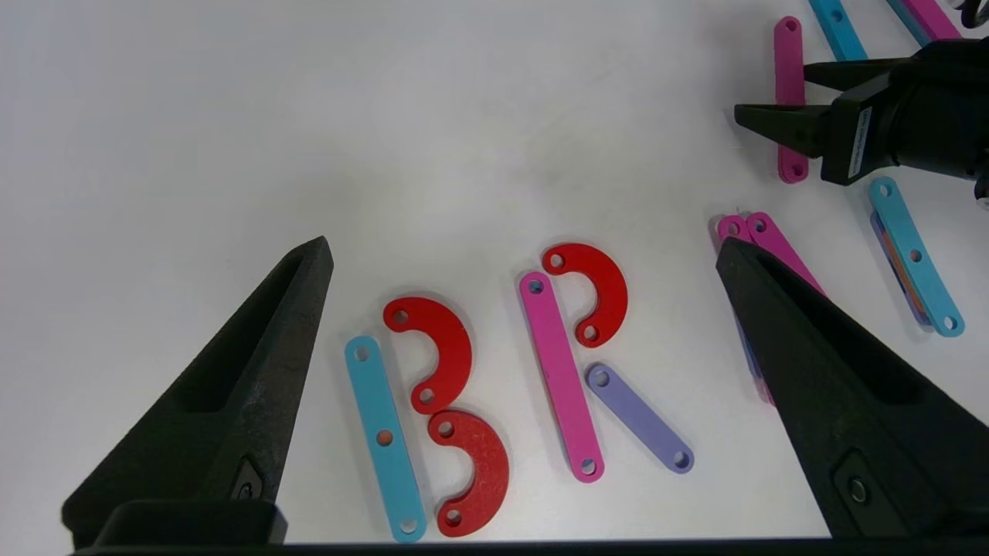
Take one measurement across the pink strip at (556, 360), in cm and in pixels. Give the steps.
True span ~ 13.1 cm
Endpoints: (531, 272), (592, 481)
Span in pixels = sqrt((592 - 531)**2 + (481 - 272)**2) = 218 px
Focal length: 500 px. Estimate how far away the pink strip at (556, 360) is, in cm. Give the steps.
Distance = focal length * true span / span in pixels = 500 * 13.1 / 218 = 30.0 cm
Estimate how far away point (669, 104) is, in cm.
35.3
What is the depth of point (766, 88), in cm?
36.4
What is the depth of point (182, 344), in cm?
29.3
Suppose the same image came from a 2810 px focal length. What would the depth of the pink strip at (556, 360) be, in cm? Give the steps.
Distance = focal length * true span / span in pixels = 2810 * 13.1 / 218 = 168.9 cm
